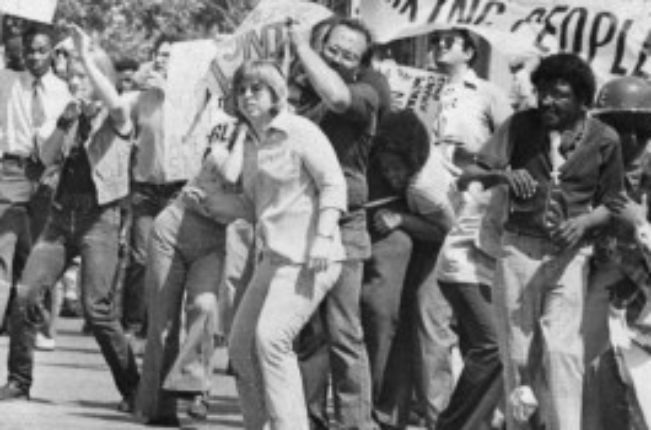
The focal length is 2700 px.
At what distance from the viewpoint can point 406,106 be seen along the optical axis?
13283 mm

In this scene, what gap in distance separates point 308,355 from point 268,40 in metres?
1.89

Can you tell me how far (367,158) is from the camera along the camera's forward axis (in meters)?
11.9

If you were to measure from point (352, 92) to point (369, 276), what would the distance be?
1.12 meters

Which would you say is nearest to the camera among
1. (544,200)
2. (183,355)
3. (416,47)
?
(544,200)

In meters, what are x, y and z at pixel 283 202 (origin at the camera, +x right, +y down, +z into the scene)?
(-0.17, -0.05, 10.98)

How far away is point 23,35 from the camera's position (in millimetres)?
15756

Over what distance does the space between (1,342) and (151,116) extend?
3.50m

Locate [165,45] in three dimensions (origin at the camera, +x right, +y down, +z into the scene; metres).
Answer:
(-0.82, -0.87, 13.75)

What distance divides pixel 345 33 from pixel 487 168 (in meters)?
1.16

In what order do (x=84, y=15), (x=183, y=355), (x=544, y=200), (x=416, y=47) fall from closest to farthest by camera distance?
1. (x=544, y=200)
2. (x=183, y=355)
3. (x=416, y=47)
4. (x=84, y=15)

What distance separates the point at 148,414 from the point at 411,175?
165 centimetres

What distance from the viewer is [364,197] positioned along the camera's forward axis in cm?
1166

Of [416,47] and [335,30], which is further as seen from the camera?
[416,47]

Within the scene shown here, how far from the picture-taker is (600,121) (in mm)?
10724

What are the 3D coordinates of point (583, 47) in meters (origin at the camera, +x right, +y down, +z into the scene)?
(1.23, -0.80, 12.84)

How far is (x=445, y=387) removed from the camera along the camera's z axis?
1262 cm

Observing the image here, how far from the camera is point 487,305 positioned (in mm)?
11892

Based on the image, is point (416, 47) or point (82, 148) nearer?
point (82, 148)

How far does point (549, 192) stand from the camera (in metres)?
10.5

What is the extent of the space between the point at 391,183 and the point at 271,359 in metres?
1.60

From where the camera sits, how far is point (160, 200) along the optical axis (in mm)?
13453
